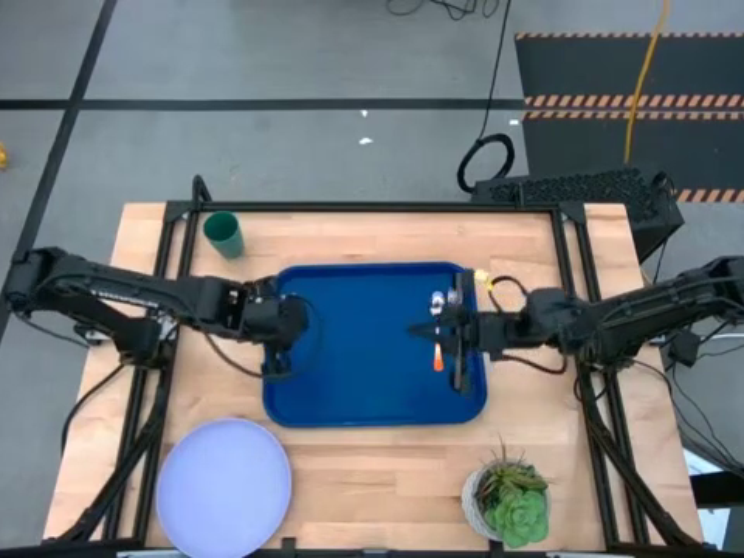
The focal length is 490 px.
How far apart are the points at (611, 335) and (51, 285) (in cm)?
88.8
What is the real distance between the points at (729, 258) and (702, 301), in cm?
9.6
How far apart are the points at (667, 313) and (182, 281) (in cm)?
75.5
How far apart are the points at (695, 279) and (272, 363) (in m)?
0.642
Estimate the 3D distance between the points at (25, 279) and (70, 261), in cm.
8.0
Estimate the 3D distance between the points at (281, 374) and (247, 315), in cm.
14.7
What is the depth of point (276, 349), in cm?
85.5
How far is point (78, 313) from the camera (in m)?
0.764
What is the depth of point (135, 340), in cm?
88.5
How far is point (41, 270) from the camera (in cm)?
69.1
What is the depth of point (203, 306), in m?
0.690
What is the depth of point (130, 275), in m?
0.679
